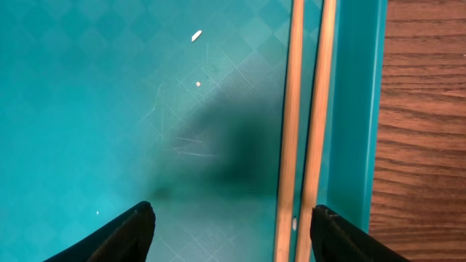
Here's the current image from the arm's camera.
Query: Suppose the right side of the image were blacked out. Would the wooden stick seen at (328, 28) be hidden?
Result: Yes
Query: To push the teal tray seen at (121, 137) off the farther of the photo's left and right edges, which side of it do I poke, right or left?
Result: Left
